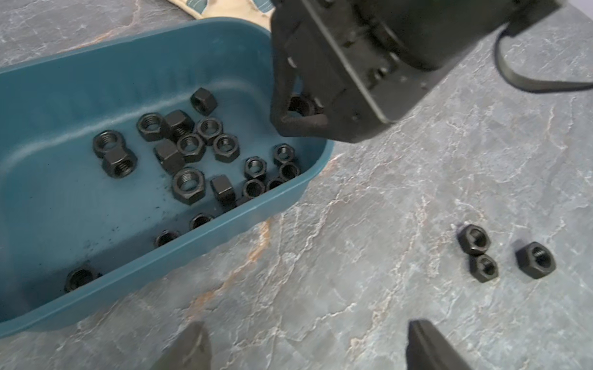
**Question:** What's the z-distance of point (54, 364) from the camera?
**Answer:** About 207 mm

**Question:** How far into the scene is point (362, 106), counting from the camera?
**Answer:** About 105 mm

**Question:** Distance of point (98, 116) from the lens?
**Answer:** About 269 mm

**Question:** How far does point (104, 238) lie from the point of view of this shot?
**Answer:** About 239 mm

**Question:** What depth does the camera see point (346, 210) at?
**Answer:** About 277 mm

